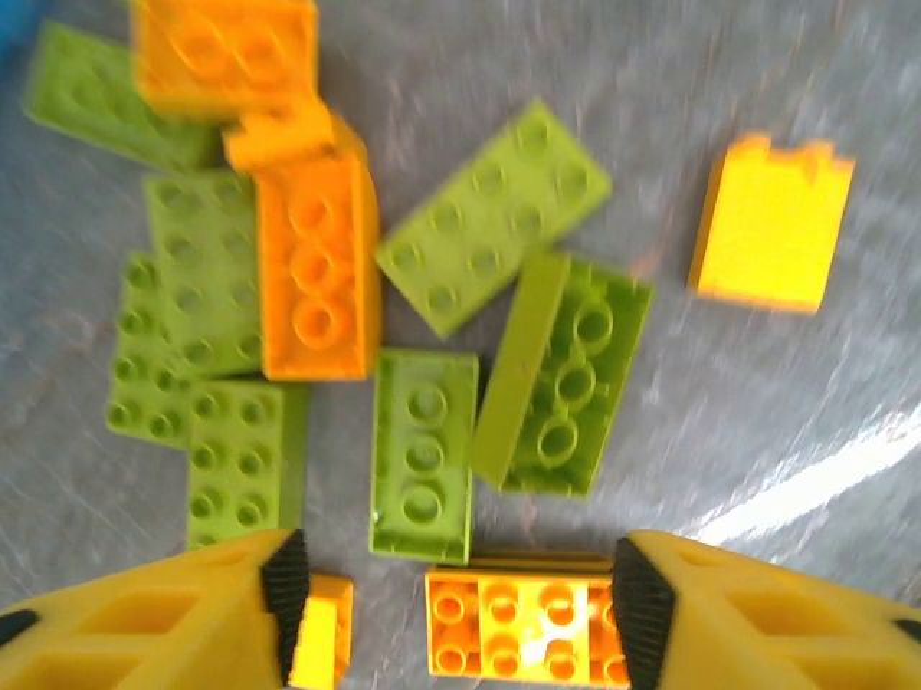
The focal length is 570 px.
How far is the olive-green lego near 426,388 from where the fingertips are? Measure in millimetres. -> 84 millimeters
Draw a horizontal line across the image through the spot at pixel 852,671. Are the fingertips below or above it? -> Above
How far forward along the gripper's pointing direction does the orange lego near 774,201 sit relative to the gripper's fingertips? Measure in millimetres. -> 82 millimeters
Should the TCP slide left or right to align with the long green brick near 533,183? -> Right
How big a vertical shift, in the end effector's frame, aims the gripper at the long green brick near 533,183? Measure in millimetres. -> Up: 45 millimeters
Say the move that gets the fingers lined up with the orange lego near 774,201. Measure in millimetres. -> Right: 82 millimeters, then up: 42 millimeters
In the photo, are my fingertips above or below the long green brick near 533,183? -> Below
